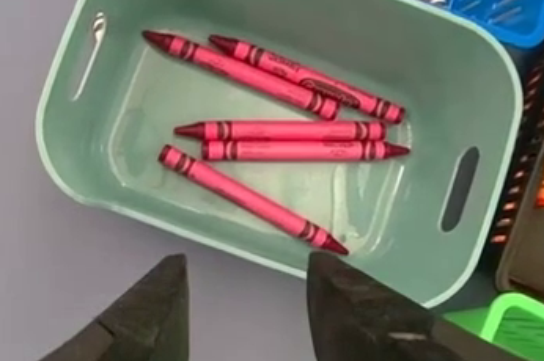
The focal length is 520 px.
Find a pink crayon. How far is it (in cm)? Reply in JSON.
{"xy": [233, 190], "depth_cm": 21.8}
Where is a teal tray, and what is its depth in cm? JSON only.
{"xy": [404, 207], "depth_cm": 22.1}
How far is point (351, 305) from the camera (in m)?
0.081
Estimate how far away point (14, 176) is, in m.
0.227
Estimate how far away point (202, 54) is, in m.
0.222
